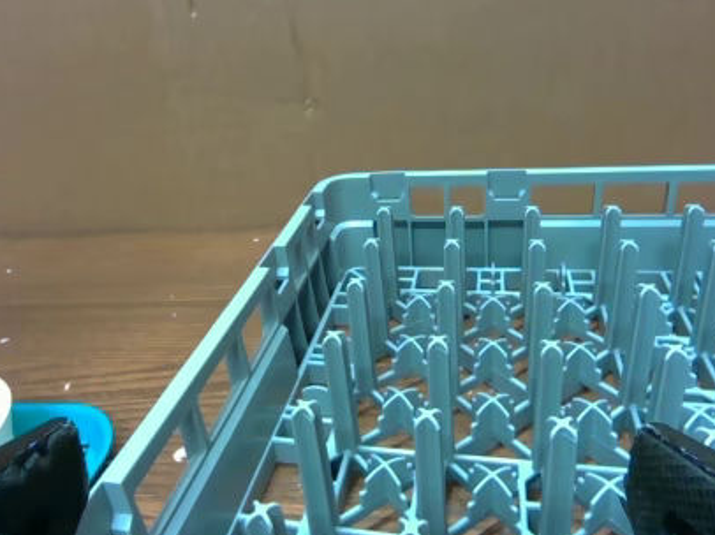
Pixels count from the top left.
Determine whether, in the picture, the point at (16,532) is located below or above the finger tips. The point at (16,532) appears below the finger tips in the picture.
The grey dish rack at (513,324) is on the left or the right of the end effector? Easy: right.
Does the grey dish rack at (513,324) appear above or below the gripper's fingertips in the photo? The grey dish rack at (513,324) appears above the gripper's fingertips in the photo.
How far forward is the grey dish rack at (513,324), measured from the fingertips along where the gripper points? That'd be 296 millimetres.
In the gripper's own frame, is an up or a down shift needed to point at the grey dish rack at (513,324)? It's down.
